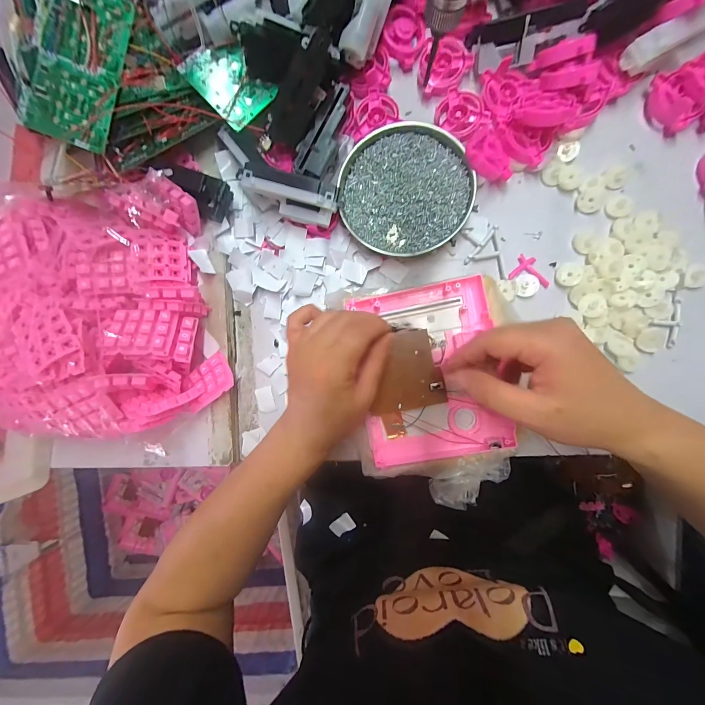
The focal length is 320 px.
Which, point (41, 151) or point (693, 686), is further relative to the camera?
point (41, 151)

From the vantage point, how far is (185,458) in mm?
362

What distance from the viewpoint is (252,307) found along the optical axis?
370 mm

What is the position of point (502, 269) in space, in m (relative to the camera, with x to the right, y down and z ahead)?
(0.156, -0.087, 0.329)

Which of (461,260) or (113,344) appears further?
(461,260)

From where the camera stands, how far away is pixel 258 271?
356mm

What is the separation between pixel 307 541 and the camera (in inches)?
17.20

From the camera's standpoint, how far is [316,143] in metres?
0.325

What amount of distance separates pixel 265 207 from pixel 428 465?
0.322m

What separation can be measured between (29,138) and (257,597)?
1066 mm

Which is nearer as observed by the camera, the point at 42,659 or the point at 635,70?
the point at 635,70

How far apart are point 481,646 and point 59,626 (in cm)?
128.3

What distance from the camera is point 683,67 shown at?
292 mm

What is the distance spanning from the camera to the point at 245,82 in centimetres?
31.9

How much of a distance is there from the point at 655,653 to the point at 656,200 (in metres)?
0.367

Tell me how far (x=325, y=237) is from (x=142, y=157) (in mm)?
209

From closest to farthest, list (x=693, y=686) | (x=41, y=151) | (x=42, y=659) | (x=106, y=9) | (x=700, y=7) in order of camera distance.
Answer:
(x=693, y=686) < (x=700, y=7) < (x=106, y=9) < (x=41, y=151) < (x=42, y=659)

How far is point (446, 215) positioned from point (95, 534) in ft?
4.647

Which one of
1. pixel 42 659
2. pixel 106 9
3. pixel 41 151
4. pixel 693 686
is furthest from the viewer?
pixel 42 659

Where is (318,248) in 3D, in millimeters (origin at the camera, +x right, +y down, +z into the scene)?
(-38, -115, 351)

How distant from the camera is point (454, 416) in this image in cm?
31.0

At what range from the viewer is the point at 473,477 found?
305 millimetres

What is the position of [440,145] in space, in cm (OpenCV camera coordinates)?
(9.2, -21.6, 33.0)
